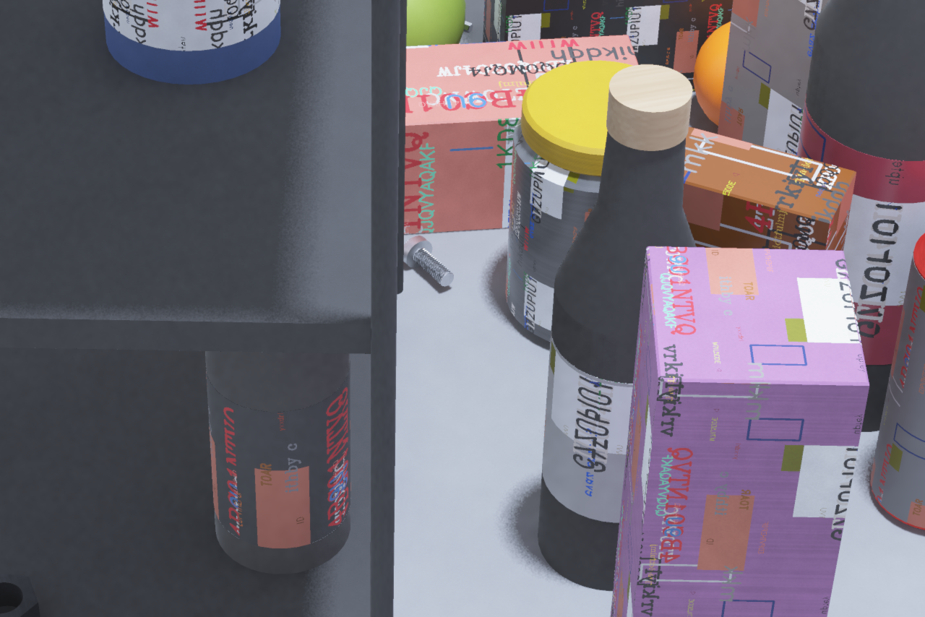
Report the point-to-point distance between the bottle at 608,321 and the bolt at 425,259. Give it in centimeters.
approx 24.8 cm
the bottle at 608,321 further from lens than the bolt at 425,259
no
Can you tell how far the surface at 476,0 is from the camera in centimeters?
Roughly 131.9 cm from the viewpoint.
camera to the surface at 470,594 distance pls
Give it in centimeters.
About 97.5 cm.
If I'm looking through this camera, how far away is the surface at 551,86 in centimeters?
Depth: 105.4 cm.
